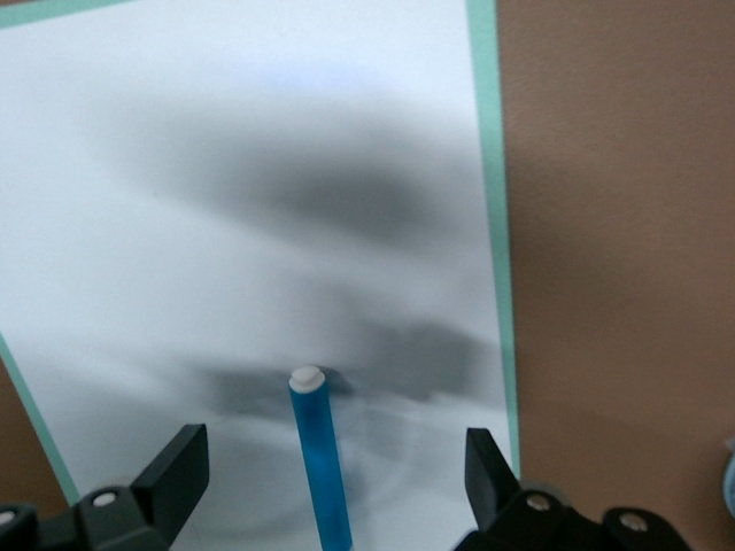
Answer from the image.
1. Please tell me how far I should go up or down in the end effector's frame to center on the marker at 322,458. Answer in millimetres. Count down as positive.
23
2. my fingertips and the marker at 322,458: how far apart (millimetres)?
37
